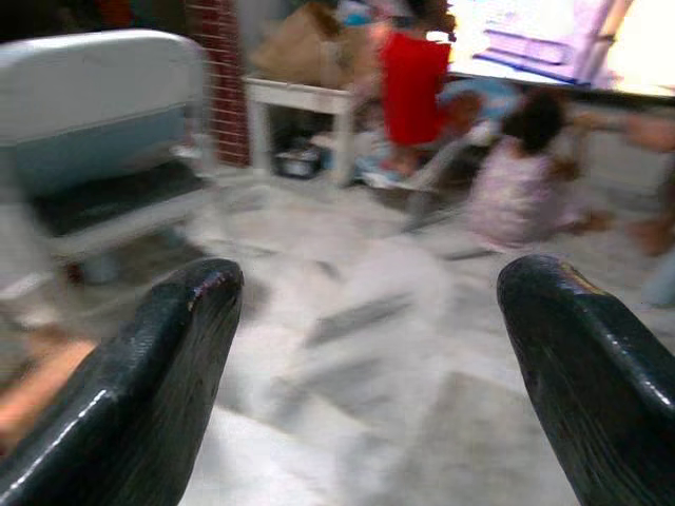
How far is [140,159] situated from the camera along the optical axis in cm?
99.2

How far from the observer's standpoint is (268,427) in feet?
3.044

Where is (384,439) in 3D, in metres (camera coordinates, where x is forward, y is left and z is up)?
(0.909, -0.098, -0.403)

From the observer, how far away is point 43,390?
80.0cm

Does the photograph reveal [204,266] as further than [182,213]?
No

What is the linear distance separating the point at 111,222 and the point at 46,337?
0.883ft

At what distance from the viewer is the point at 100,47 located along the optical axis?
0.745 metres

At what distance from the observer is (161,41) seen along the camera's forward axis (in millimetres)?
792

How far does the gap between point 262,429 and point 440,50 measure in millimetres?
1161

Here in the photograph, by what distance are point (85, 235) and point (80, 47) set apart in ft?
1.159

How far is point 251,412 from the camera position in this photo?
0.955 metres

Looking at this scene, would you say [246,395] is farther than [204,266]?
Yes

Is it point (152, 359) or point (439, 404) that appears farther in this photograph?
point (439, 404)

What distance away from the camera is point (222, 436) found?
2.992 feet

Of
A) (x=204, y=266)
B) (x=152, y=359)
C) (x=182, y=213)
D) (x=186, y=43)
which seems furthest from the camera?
(x=182, y=213)

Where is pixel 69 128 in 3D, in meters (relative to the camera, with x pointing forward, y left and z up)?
(0.801, 0.509, 0.231)

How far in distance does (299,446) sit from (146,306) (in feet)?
3.014

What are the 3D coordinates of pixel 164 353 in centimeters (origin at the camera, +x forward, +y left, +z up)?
(6.2, 2.5, -1.5)

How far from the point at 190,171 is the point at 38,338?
48.1cm

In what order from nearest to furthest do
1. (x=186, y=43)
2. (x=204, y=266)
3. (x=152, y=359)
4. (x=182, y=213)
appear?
(x=152, y=359), (x=204, y=266), (x=186, y=43), (x=182, y=213)

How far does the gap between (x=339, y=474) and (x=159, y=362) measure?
90.5 centimetres

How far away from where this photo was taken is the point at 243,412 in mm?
955

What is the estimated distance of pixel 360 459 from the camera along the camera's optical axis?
2.876 feet
